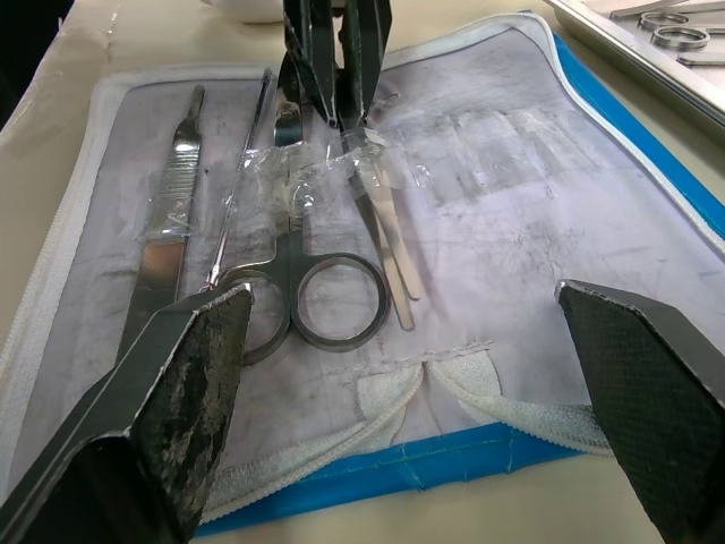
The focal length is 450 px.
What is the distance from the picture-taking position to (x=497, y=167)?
0.134m

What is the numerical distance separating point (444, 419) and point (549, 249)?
54 mm

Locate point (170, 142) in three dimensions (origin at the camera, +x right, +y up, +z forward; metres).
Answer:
(-0.065, 0.043, 0.151)

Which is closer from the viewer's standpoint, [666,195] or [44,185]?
[666,195]

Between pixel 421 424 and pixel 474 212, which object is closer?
pixel 421 424

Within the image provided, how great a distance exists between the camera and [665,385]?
0.065 m

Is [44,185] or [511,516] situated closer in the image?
[511,516]

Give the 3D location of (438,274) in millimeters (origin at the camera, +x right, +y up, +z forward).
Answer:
(19, -2, 111)

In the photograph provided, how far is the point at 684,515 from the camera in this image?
0.061 metres

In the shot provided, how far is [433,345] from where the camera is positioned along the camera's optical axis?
0.098 m

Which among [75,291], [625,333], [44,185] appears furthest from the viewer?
[44,185]

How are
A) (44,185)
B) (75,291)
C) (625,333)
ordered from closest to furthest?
(625,333) < (75,291) < (44,185)

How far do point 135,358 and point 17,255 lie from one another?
0.289 ft

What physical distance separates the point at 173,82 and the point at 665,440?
0.677 feet

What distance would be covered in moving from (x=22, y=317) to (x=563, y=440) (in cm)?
12.5

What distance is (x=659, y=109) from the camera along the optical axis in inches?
6.49

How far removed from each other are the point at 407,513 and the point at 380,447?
12mm

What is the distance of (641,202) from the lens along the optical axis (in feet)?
0.400

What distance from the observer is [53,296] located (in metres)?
0.112

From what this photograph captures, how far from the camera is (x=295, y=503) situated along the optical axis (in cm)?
8.0

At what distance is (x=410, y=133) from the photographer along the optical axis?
0.151m

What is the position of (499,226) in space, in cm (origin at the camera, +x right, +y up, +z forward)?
(3.7, 1.1, 12.0)
